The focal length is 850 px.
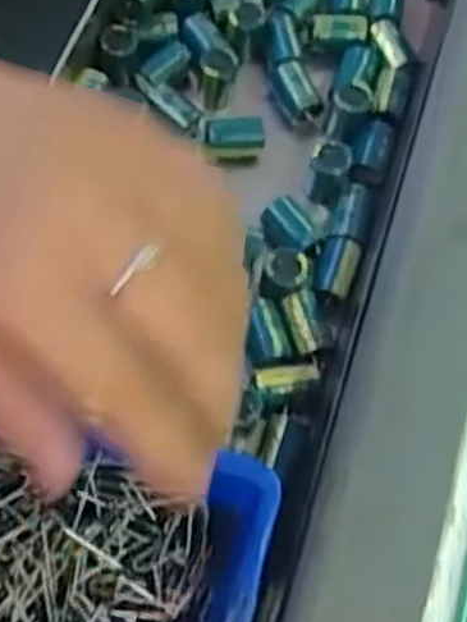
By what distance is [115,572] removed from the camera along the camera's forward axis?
0.297m

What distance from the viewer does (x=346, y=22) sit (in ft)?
1.401

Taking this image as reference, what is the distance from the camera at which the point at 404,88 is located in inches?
16.33

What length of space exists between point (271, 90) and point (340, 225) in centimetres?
9.7

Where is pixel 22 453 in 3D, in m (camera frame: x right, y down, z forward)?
(-0.054, 0.036, 0.214)

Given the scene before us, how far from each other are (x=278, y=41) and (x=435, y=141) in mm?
113

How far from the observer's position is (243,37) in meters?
0.406

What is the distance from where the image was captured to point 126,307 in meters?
0.195

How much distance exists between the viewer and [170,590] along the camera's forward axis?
29.9 centimetres

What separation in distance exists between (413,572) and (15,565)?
132 mm

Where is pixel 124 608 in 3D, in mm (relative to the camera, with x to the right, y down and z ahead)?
(-37, 99, 292)

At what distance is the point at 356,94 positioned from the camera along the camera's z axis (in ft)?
1.320

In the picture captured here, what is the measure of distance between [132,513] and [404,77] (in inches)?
9.69

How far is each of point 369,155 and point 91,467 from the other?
19.3 centimetres

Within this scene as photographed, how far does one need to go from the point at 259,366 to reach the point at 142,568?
93 mm

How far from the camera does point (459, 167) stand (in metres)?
0.337

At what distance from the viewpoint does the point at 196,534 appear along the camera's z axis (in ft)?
1.006

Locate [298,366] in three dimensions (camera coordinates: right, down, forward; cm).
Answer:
(2.5, 2.2, 35.1)
